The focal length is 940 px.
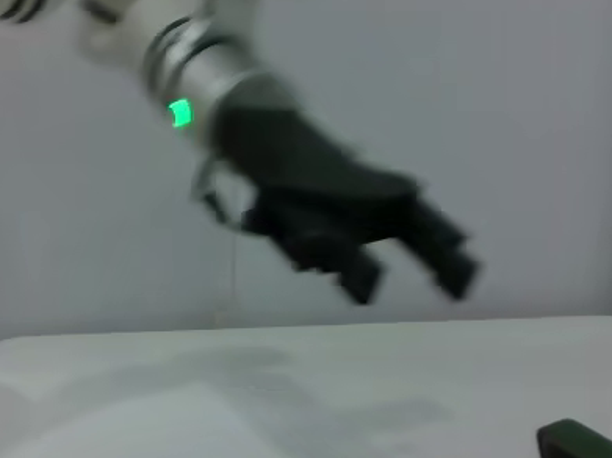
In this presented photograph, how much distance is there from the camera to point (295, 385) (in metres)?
0.690

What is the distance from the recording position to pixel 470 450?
23.50 inches

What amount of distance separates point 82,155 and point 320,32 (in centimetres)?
22.2

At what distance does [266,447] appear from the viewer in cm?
57.9

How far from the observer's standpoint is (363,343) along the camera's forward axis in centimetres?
80.1

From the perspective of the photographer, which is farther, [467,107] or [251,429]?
[467,107]

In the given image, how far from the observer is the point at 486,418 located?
652 mm

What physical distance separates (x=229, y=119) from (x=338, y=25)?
1.259ft

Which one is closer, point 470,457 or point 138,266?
point 470,457

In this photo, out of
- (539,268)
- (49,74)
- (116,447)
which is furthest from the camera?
(539,268)

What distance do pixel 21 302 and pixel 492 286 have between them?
1.428ft

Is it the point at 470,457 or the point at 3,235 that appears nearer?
the point at 470,457

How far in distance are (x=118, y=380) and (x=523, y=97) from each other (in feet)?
1.470

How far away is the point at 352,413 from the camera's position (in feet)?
2.110

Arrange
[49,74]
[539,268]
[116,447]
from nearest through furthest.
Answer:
[116,447] < [49,74] < [539,268]

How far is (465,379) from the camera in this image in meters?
0.727

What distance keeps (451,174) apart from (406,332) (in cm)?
15.0

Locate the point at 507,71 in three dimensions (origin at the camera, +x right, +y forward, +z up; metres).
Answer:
(0.177, 0.864, 0.139)

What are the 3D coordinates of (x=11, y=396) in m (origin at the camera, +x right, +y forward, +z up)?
(-0.201, 0.633, -0.114)

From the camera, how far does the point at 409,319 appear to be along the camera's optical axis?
35.03 inches

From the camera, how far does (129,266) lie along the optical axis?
797 millimetres

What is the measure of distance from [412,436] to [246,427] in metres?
0.107

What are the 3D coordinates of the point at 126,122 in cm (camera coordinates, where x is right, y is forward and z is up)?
(-14.6, 76.9, 8.6)
